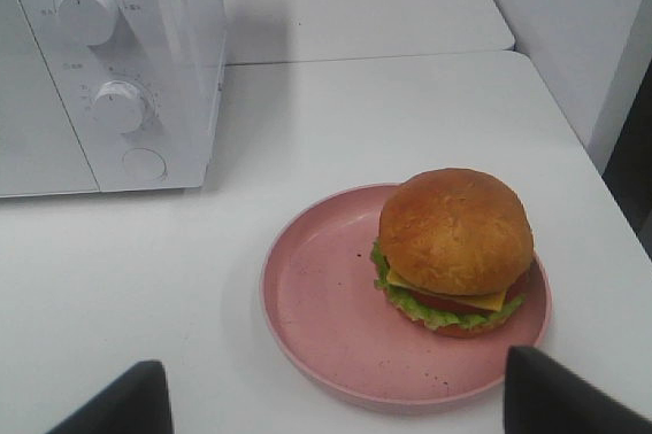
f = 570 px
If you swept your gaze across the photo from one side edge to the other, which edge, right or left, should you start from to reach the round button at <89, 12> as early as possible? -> Left
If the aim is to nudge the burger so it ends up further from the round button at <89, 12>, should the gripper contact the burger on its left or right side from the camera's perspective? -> Left
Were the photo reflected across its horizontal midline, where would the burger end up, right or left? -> Right
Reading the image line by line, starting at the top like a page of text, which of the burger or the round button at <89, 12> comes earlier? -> The round button
